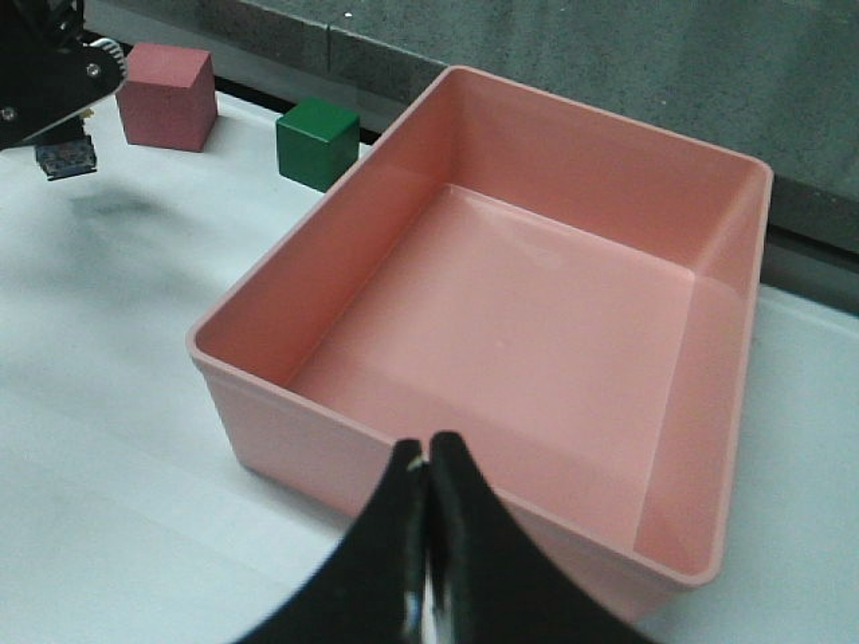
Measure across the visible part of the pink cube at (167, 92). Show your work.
Real size: about 8.0 cm
Edges: (161, 146), (174, 46)
Apparent size = sqrt((174 - 161)^2 + (146 - 46)^2) = 101 px
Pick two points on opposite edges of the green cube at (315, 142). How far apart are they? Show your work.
Real size: about 6.6 cm
Edges: (301, 182), (330, 104)
Apparent size = sqrt((330 - 301)^2 + (182 - 104)^2) = 83 px
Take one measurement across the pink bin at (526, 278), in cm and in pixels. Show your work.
Real size: about 23.8 cm
Edges: (267, 254), (740, 404)
Apparent size = sqrt((740 - 267)^2 + (404 - 254)^2) = 496 px
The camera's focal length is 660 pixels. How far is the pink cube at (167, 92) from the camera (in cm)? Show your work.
Depth = focal length * real size / apparent size = 660 * 8.0 / 101 = 52.3 cm
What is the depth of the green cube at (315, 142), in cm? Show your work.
Depth = focal length * real size / apparent size = 660 * 6.6 / 83 = 52.5 cm
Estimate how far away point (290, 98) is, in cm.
59.6
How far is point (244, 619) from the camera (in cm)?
31.3
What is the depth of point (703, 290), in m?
0.470
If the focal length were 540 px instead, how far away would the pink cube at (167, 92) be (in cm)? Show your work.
Depth = focal length * real size / apparent size = 540 * 8.0 / 101 = 42.8 cm
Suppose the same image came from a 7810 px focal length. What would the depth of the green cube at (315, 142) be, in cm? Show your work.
Depth = focal length * real size / apparent size = 7810 * 6.6 / 83 = 621.0 cm
